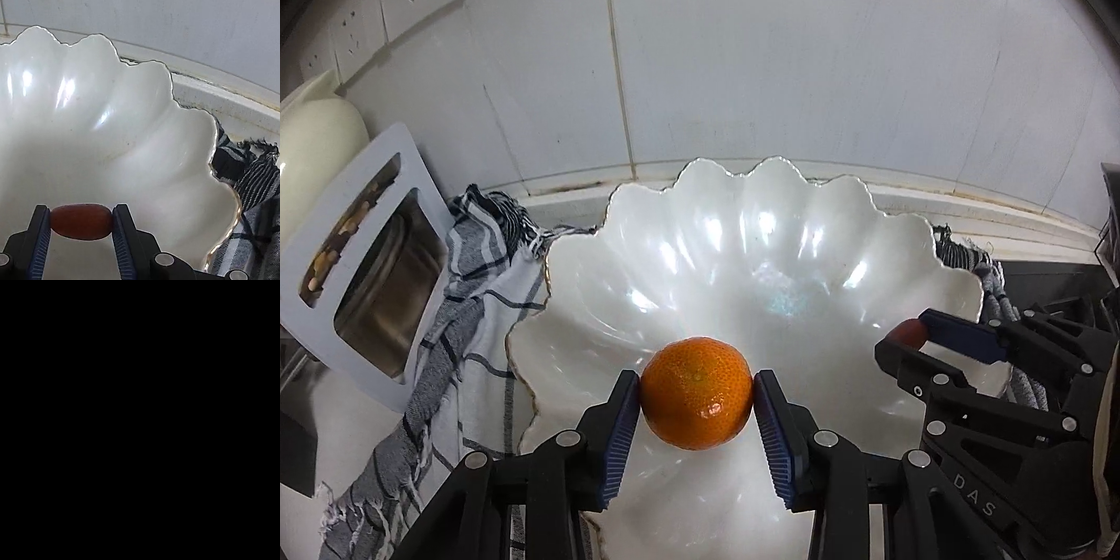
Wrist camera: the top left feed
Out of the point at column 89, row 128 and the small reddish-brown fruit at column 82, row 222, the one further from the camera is the point at column 89, row 128.
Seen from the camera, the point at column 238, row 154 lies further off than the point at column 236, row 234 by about 1.9 inches.
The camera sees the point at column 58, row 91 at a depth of 8.7 inches.
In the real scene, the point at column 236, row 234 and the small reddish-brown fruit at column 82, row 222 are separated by 5.2 inches, point to point.
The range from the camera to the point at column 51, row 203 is 6.9 inches.
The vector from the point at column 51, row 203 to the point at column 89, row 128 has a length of 3.0 inches.
